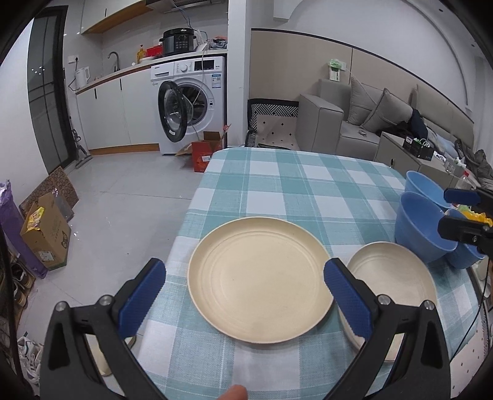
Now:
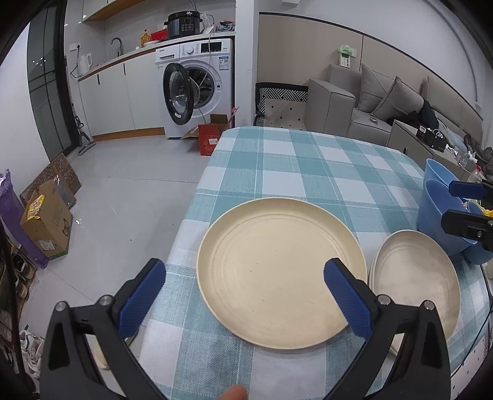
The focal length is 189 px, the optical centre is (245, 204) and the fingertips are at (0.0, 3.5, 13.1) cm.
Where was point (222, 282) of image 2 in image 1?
[209, 289]
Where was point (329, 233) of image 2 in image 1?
[303, 247]
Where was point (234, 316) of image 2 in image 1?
[219, 317]
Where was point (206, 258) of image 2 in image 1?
[196, 269]
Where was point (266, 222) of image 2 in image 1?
[248, 238]
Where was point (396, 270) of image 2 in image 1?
[368, 279]
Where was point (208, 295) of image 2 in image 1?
[198, 300]
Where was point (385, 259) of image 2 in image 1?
[356, 269]
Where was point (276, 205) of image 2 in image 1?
[257, 223]
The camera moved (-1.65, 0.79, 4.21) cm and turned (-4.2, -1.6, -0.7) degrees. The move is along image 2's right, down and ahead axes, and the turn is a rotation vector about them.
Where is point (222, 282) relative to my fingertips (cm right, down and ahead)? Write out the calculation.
Match in image 1: (209, 289)
Lens distortion: too large to triangulate
Depth by eye ≈ 19.7 cm
Right of the camera ≈ -2.5 cm
Down from the camera ≈ 8.7 cm
From the fingertips = (right, down, depth) − fingertips = (-2.5, 8.7, 19.7) − (0.0, 3.5, 13.1) = (-2.5, 5.2, 6.6) cm
Between the fingers? no
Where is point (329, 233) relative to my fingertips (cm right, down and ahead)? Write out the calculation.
Match in image 1: (303, 247)
Lens distortion: too large to triangulate
Depth by eye ≈ 24.2 cm
Right of the camera ≈ 11.7 cm
Down from the camera ≈ 4.1 cm
From the fingertips = (right, down, depth) − fingertips = (11.7, 4.1, 24.2) − (0.0, 3.5, 13.1) = (11.7, 0.6, 11.1) cm
Between the fingers? no
